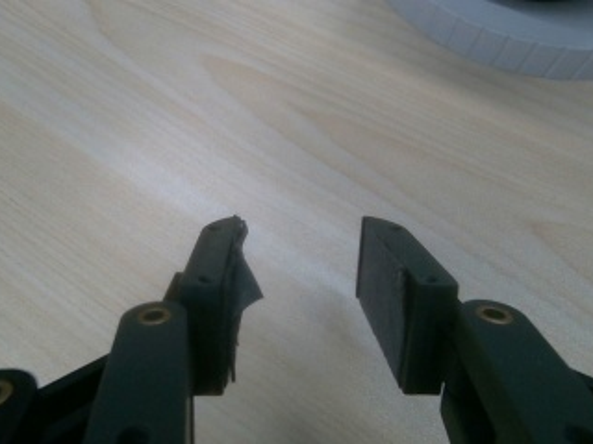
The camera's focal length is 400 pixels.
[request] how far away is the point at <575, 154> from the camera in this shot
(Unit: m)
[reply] roughly 0.159 m
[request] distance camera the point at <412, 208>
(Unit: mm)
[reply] roughly 149 mm
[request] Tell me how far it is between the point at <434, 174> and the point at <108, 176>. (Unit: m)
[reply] roughly 0.124 m
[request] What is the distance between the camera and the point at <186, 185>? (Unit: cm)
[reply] roughly 14.8 cm
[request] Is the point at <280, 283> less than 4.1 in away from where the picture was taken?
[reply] no
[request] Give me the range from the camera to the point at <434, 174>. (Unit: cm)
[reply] roughly 15.5 cm
